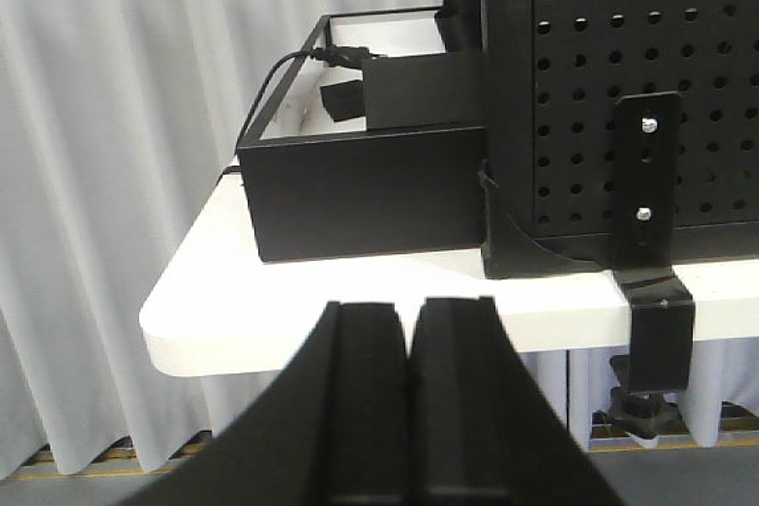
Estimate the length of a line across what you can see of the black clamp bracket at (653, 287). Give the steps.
Actual size ≈ 14.9 cm
Edge pixels: (642, 95), (660, 393)
Size in the image = √((660 − 642)² + (393 − 95)²) = 299 px
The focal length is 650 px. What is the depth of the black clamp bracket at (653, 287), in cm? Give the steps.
Distance from the camera = focal length × actual size / size in the image = 650 × 14.9 / 299 = 32.4 cm
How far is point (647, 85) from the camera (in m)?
0.302
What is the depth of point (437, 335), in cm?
9.3
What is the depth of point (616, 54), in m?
0.299
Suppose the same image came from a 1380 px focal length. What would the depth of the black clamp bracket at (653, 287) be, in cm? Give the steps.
Distance from the camera = focal length × actual size / size in the image = 1380 × 14.9 / 299 = 68.8 cm
